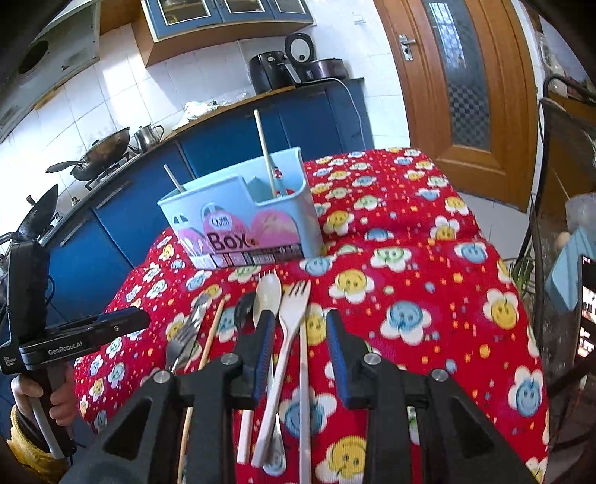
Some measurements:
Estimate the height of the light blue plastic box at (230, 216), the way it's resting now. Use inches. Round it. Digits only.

4

